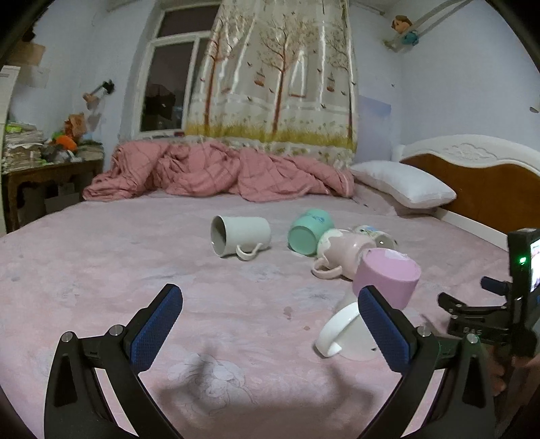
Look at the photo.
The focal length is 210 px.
Depth estimate for the pink mug near (340, 247), please. (in cm) Leave out the unit.
34.4

Depth of the teal cup near (306, 230) from the viewer? (in cm) Leave out the unit.
43.3

Would you mind estimating how wide the white mug near (240, 235) is? (in cm) Leave out the unit.
8.4

Is it the pink blanket near (205, 170) or the white mug near (240, 235) that's farther from the camera?
pink blanket

What is the true 3D distance from the white mug near (240, 235) to the white pillow near (415, 188)? (in cm) Leave out the unit.
85.5

